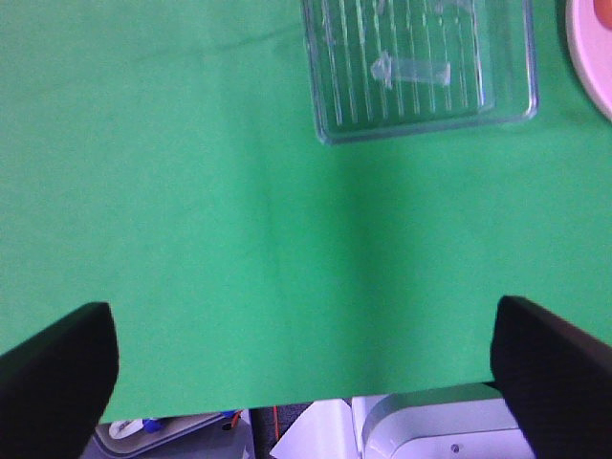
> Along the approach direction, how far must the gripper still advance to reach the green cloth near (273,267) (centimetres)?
21.5 centimetres
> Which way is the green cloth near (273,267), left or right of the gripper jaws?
left
